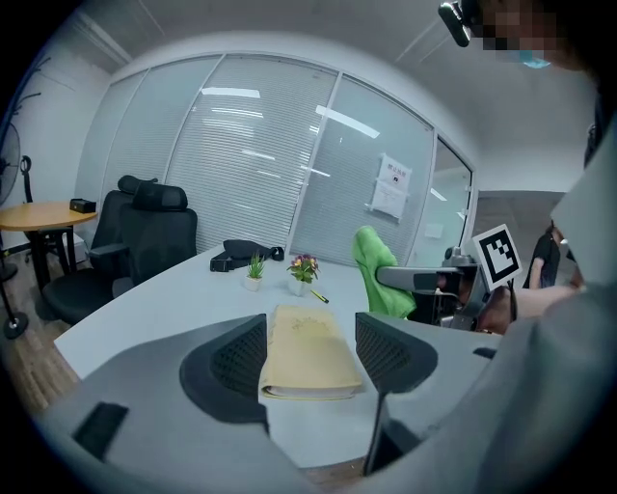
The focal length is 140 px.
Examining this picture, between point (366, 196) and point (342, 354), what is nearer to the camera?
point (342, 354)

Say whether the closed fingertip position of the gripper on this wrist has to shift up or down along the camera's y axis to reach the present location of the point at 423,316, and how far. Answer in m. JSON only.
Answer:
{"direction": "down", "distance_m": 0.055}

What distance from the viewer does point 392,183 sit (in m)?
1.04

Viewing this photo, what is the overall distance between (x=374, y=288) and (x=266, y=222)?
898 millimetres

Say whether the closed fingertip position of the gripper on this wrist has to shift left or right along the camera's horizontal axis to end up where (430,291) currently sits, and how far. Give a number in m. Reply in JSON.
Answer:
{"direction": "right", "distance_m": 0.130}

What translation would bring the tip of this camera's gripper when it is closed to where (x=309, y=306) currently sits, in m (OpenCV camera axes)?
(-0.012, 0.153, 0.352)

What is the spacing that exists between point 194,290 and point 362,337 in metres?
0.46

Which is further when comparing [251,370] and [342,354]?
[342,354]

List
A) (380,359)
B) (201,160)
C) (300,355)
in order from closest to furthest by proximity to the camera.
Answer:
(380,359) < (300,355) < (201,160)

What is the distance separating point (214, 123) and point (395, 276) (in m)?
1.37

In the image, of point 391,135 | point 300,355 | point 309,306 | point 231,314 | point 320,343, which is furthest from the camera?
point 391,135

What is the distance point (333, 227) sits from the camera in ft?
3.46

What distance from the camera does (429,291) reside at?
0.14m

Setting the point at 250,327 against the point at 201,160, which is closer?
the point at 250,327

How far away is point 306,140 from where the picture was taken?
0.90 meters

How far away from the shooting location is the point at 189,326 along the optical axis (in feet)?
0.75

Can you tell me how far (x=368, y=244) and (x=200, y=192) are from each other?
1.15 m

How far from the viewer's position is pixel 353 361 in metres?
0.23

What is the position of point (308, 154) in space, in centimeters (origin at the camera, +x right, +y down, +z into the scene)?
(-1.4, -62.6, 91.9)

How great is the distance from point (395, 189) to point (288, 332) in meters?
1.25

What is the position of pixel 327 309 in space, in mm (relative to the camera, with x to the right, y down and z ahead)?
(56, 222, 470)

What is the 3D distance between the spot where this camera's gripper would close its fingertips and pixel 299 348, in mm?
190

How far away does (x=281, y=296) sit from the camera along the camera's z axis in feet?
1.56

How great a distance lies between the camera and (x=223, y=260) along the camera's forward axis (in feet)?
1.66

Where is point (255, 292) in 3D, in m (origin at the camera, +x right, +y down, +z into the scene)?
(-0.183, 0.161, 0.451)

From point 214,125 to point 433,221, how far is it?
214.6 cm

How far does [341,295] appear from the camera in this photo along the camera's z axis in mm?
598
